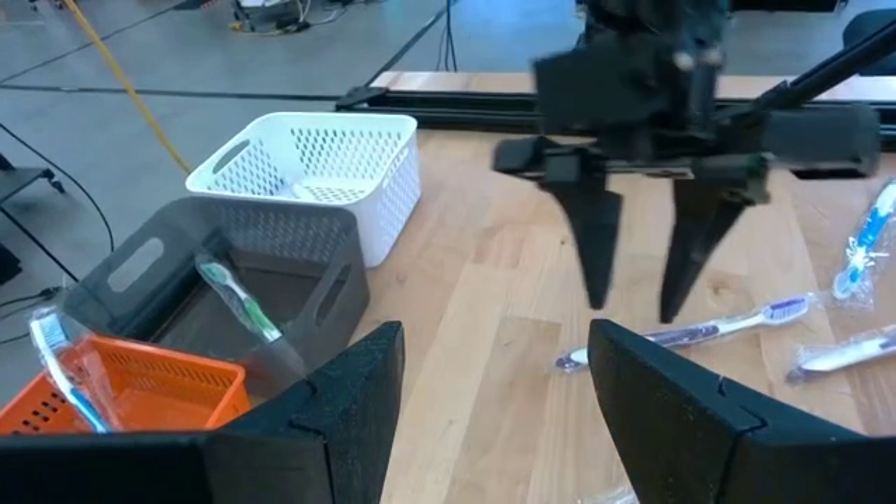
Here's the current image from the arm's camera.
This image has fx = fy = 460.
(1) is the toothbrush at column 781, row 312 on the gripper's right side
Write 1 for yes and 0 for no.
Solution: 1
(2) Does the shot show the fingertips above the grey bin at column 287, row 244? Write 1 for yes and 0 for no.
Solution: 0.
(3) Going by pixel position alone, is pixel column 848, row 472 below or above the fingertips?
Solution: Below.
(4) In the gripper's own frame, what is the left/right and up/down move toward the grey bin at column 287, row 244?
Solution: Left by 0.164 meters; down by 0.078 meters.
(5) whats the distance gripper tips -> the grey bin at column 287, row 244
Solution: About 0.352 meters.
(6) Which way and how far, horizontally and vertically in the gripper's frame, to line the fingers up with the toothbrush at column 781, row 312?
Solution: Right by 0.230 meters; down by 0.096 meters.
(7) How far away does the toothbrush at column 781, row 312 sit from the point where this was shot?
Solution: About 0.328 meters.
